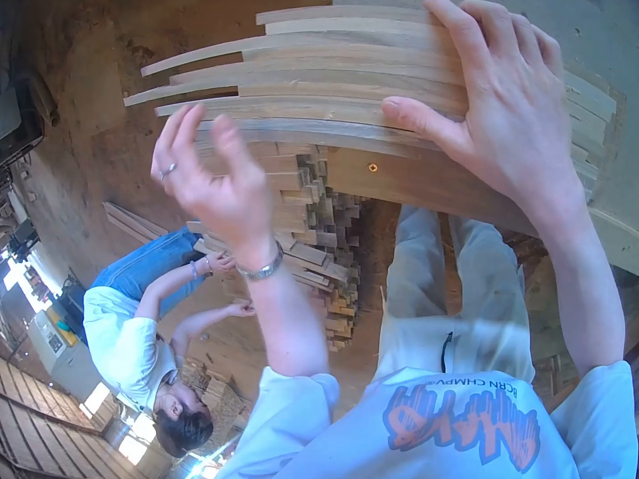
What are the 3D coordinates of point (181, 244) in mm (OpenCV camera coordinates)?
(-563, 15, 1024)

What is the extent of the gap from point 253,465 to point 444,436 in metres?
0.171

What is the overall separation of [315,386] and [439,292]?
1.441 feet

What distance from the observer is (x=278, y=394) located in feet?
0.884

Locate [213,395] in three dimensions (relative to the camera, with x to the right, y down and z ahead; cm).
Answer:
(-132.7, 194.6, 285.5)

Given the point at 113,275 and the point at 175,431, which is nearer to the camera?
the point at 175,431

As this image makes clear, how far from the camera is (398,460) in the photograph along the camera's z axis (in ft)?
0.537

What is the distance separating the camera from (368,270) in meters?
1.354

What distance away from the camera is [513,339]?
0.380 meters

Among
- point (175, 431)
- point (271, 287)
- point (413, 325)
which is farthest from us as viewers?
point (175, 431)

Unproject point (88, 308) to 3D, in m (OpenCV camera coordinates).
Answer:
(-0.799, 0.224, 0.676)

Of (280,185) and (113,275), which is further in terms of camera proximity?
(113,275)

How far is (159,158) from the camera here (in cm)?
20.0

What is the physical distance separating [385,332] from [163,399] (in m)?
0.681

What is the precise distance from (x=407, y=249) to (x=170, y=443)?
906mm

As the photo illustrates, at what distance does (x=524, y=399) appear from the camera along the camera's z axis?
0.666ft

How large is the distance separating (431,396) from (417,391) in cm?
1.8

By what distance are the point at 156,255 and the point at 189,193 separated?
91.5 centimetres

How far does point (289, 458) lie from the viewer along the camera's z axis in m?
0.190

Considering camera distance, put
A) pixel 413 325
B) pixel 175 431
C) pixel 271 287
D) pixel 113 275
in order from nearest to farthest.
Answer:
pixel 271 287 < pixel 413 325 < pixel 175 431 < pixel 113 275

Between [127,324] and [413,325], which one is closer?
[413,325]

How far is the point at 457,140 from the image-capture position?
0.154m

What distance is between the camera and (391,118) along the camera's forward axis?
185mm
